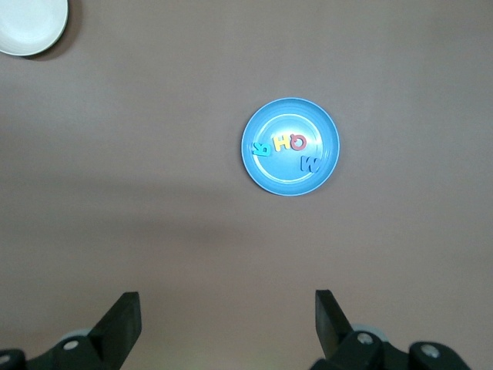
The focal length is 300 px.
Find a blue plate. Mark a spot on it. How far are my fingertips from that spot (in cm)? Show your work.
Where the fingertips would meet: at (228, 294), depth ≈ 16.4 cm
Blue plate: at (290, 142), depth ≈ 61.5 cm
Forward = object depth - fingertip depth = 61.5 - 16.4 = 45.1 cm
Right of the fingertips ≈ 9.7 cm
Down from the fingertips ≈ -15.0 cm
Distance = sqrt(forward^2 + right^2 + down^2) = sqrt(45.1^2 + 9.7^2 + (-15.0)^2) = 48.5 cm
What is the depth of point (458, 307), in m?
0.657
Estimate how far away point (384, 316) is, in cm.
66.2
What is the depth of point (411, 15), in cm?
58.8
